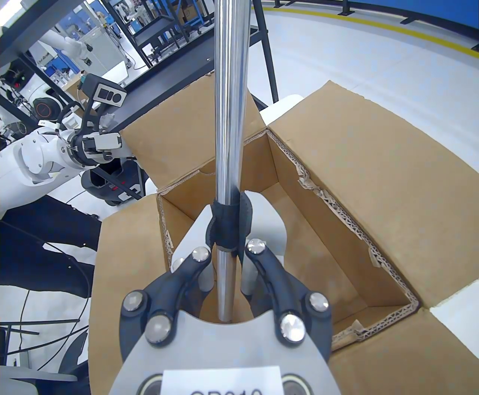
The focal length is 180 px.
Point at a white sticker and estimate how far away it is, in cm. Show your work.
Position in the image: (263, 380)
Endpoints: (162, 380), (281, 380)
Span in pixels = 281 - 162 = 119 px
Actual span ≈ 3.4 cm
Depth = focal length · actual span / span in pixels = 180 · 3.4 / 119 = 5.1 cm
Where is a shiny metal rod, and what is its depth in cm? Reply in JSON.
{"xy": [232, 14], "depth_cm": 7.1}
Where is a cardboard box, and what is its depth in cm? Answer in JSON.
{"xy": [365, 193], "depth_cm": 19.8}
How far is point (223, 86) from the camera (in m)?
0.087
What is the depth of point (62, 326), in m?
1.116
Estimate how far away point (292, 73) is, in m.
1.606
